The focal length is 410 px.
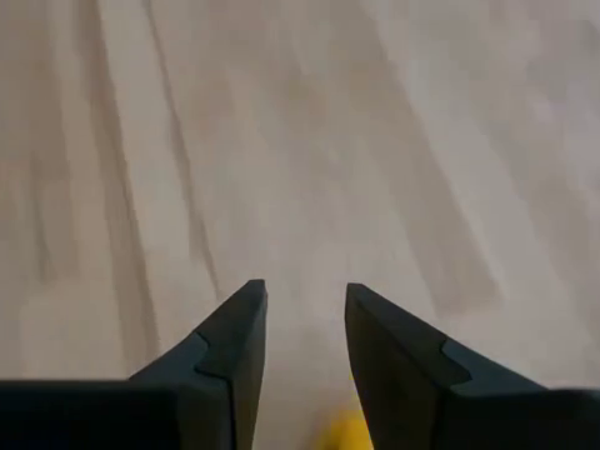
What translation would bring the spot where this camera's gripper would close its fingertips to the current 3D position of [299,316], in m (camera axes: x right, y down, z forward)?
(-0.004, 0.044, 0.170)

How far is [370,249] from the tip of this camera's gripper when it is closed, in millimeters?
194

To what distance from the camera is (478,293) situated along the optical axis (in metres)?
0.290

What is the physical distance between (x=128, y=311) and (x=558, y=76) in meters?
0.393

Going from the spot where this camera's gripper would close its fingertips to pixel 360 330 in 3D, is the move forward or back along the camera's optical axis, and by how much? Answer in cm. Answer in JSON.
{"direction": "back", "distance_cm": 1.7}

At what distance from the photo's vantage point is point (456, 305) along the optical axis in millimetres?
287

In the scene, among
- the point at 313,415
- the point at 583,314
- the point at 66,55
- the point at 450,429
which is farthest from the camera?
the point at 66,55

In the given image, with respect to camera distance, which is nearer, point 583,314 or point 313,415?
point 313,415

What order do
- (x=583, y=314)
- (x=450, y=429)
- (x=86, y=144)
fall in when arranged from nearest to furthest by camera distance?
(x=450, y=429)
(x=583, y=314)
(x=86, y=144)

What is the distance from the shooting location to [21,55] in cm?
34.7

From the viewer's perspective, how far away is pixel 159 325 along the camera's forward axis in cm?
27.3

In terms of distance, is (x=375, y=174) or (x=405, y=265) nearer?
(x=405, y=265)

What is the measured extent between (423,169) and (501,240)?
0.252ft

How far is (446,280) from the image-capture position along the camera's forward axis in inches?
11.52

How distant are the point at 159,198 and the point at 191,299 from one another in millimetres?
83

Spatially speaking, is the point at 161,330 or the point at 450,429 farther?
the point at 161,330

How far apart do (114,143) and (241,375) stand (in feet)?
0.998

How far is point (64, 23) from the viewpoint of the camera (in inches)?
14.17

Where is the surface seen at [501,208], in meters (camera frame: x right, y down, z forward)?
(0.150, -0.013, 0.313)

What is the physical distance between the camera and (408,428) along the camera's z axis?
71 mm

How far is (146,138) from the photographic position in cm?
32.2

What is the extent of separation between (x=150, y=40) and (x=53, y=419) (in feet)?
1.270

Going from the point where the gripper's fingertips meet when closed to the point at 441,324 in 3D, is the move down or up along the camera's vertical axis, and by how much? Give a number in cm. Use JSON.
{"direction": "down", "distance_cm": 4.9}

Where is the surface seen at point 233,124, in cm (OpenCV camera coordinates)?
(-5.5, -8.2, 32.9)

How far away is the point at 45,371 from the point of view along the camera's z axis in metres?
0.260

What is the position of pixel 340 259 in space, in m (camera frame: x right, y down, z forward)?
(0.028, 0.025, 0.295)

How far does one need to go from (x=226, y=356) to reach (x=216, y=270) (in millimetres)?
229
